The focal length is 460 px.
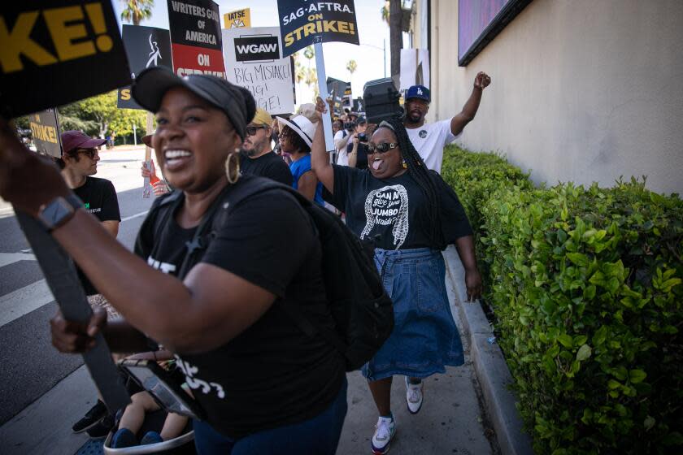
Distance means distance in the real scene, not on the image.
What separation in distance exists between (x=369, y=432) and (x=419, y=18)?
76.3 feet

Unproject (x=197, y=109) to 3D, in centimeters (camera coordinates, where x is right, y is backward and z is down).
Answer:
(-45, -141, -37)

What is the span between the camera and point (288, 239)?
1289 millimetres

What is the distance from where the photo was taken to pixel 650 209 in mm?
1858

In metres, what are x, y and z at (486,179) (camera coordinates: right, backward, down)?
(1.40, -4.41, -0.47)

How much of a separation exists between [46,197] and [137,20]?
41389 millimetres

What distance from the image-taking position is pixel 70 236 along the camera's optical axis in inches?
41.5

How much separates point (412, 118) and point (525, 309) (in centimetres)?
327

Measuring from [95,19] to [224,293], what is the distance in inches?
30.8

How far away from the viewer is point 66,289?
3.75ft

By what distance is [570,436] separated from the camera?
73.8 inches

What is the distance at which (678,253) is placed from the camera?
1.70 m

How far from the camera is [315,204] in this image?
1.55m

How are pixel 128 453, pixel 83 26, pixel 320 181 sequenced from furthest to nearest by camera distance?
pixel 320 181, pixel 128 453, pixel 83 26

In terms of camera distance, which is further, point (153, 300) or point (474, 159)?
point (474, 159)

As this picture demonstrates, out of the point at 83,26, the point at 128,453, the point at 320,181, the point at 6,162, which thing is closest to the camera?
the point at 6,162

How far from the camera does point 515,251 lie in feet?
7.59

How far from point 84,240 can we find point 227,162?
49 cm

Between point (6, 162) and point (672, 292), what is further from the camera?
point (672, 292)

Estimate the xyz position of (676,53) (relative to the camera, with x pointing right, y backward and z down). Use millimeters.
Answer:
(1712, -2332, -890)

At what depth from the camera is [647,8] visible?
2588 mm

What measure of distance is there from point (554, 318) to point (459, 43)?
8.82 metres
